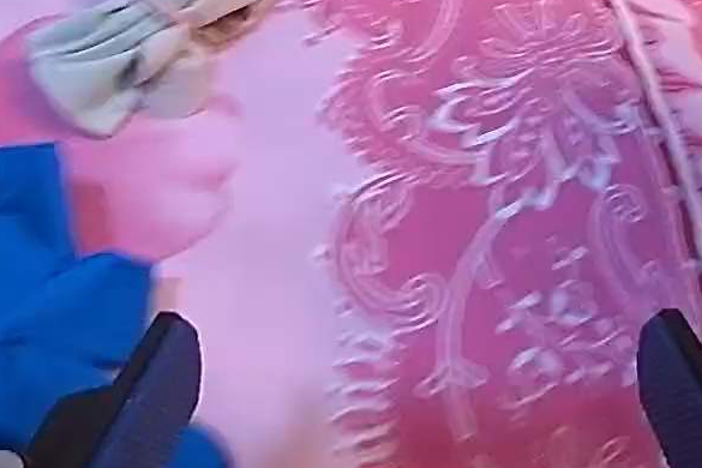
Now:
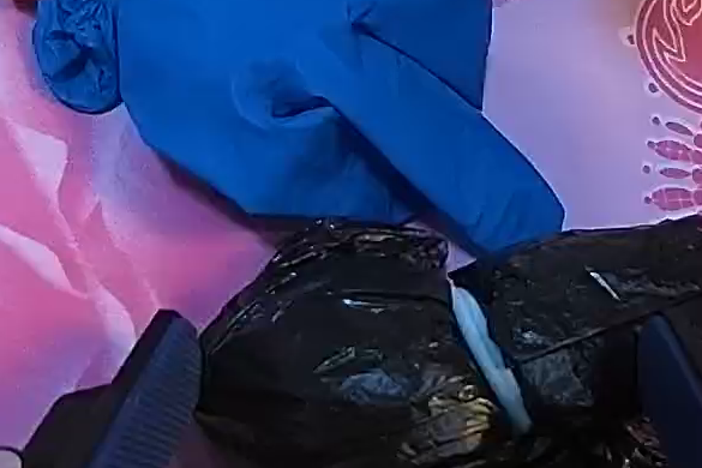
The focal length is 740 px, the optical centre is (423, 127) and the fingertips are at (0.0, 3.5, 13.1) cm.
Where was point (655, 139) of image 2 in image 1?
[342, 362]
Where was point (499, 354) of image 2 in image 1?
out of view
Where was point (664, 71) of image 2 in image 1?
[358, 286]
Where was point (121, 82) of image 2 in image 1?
out of view
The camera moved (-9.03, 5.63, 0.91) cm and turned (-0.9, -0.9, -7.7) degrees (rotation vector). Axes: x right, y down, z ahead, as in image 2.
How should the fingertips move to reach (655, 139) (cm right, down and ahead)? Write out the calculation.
Same point in image 1: (342, 362)
Lens distortion: small
With the camera's turn undone = (342, 362) rotated by (0.9, 0.9, 7.7) degrees = (324, 337)
Parallax in x = 324 - 655 = -331 px
Pixels from centre = 324 - 423 = -99 px
Depth = (focal length * move right - pixels from centre * move ahead) / parallax = (740 * (-9.03) - (-99) * 0.91) / (-331) = (-6682.2 - (-90.09)) / (-331) = -6592.11 / (-331) = 19.9 cm
Right of the camera ~ 6.5 cm
Down from the camera ~ 0.3 cm
Offset = (right, down, depth) - fingertips = (6.5, 0.3, 19.9) - (0.0, 3.5, 13.1) = (6.5, -3.2, 6.8) cm
If I closed now, would that point be between the fingertips? no
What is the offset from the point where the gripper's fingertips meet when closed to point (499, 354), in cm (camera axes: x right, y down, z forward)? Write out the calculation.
Same point in image 1: out of view, so can't triangulate
Estimated depth ~ 11.1 cm
Right of the camera = (x - centre x) * depth / focal length = (499 - 423) * 11.1 / 740 = 1.1 cm
Down from the camera = (y - centre y) * depth / focal length = (354 - 127) * 11.1 / 740 = 3.4 cm
Offset = (right, down, depth) - fingertips = (1.1, 3.4, 11.1) - (0.0, 3.5, 13.1) = (1.1, -0.1, -2.0) cm
If I closed now, would that point be between the fingertips? yes
